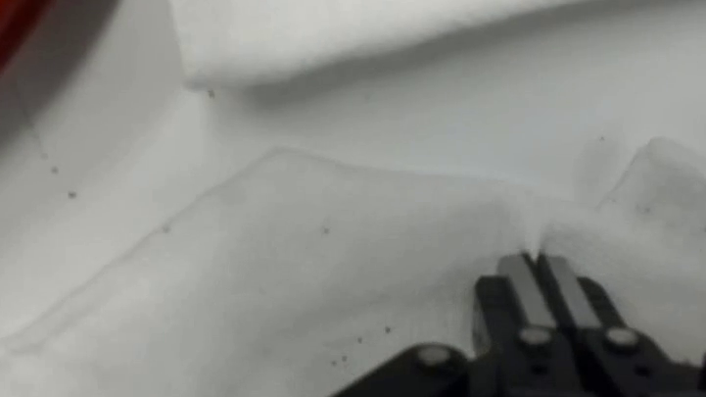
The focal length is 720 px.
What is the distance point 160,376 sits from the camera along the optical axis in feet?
0.567

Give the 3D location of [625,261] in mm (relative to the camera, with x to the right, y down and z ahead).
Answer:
(62, 14, 161)

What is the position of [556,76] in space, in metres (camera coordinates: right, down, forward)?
(0.047, -0.028, 0.162)

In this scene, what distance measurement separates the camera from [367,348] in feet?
0.562

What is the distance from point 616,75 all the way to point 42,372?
15.2 centimetres

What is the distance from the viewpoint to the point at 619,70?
16.1 cm

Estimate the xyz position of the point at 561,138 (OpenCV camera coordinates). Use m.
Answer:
(0.049, -0.014, 0.165)

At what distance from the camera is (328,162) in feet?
0.549

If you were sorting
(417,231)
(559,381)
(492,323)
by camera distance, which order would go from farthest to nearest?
(417,231) → (492,323) → (559,381)

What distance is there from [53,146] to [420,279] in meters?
0.090

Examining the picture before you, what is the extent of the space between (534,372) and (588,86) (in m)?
0.075

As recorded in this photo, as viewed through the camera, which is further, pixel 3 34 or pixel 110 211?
pixel 110 211

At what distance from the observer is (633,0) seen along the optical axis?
15.8cm

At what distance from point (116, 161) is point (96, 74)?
0.065 ft

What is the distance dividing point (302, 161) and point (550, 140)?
5.8cm

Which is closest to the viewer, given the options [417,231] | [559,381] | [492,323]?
[559,381]

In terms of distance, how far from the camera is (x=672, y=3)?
15.8 cm

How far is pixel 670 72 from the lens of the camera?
0.527ft

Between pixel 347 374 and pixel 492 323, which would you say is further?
pixel 347 374

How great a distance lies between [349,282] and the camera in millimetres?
167

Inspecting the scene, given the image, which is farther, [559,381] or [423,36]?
[423,36]

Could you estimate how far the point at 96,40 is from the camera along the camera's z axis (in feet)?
0.546

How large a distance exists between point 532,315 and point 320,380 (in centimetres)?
5.9
